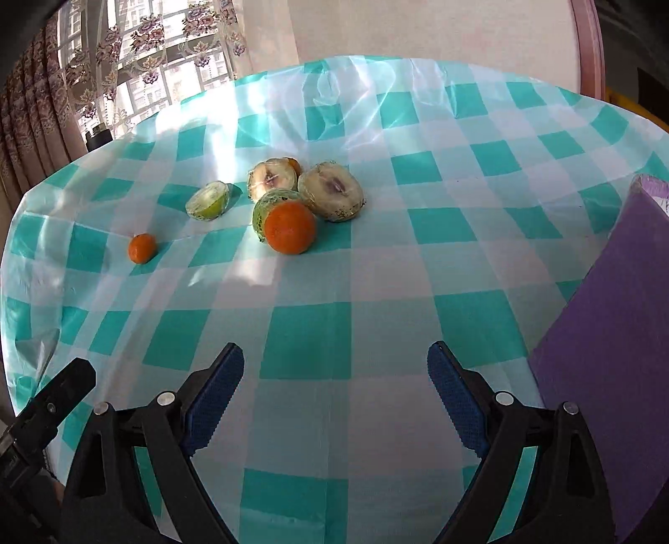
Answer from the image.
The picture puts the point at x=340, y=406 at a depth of 12.7 centimetres.
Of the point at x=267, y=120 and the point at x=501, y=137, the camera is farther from the point at x=267, y=120.
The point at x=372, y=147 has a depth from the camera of 32.5 centimetres.
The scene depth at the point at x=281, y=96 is 30.6 centimetres.
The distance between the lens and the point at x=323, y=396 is 13.2 centimetres.
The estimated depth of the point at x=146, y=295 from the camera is 21.8 centimetres.
